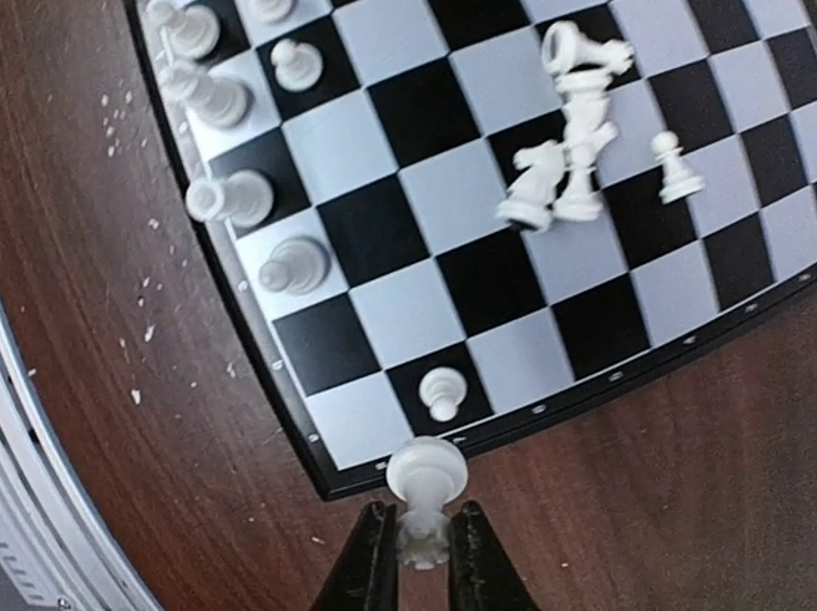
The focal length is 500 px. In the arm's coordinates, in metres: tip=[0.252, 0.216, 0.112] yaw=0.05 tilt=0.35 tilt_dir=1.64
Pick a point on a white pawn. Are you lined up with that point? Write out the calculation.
White pawn: at (681, 182)
Spot straight below the gripper: (423, 521)
Offset right in the image ≈ 0.092 m
Offset up in the image ≈ 0.074 m
Image right, in the arm's axes = (cos(yaw), sin(yaw)) = (cos(0.05), sin(0.05)) = (0.999, 0.050)
Image up, in the arm's axes = (-sin(yaw), cos(yaw)) = (-0.050, 0.999)
Move = offset right · image right + offset up · image up = 0.092 · (0.999, 0.050) + 0.074 · (-0.050, 0.999) = (0.088, 0.079) m
Target = tip + move = (0.252, 0.216) + (0.088, 0.079) = (0.340, 0.295) m
Distance to move = √(0.088² + 0.079²) = 0.118 m
Lined up (within 0.02 m)? 0.118 ≥ 0.02, so no
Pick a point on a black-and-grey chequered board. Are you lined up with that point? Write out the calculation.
Black-and-grey chequered board: at (429, 2)
Spot straight below the gripper: (423, 521)
Offset right in the image ≈ 0.005 m
Offset up in the image ≈ 0.138 m
Image right, in the arm's axes = (cos(yaw), sin(yaw)) = (cos(0.05), sin(0.05)) = (0.999, 0.050)
Image up, in the arm's axes = (-sin(yaw), cos(yaw)) = (-0.050, 0.999)
Move = offset right · image right + offset up · image up = 0.005 · (0.999, 0.050) + 0.138 · (-0.050, 0.999) = (-0.002, 0.138) m
Target = tip + move = (0.252, 0.216) + (-0.002, 0.138) = (0.250, 0.354) m
Distance to move = √((-0.002)² + 0.138²) = 0.138 m
Lined up (within 0.02 m)? 0.138 ≥ 0.02, so no
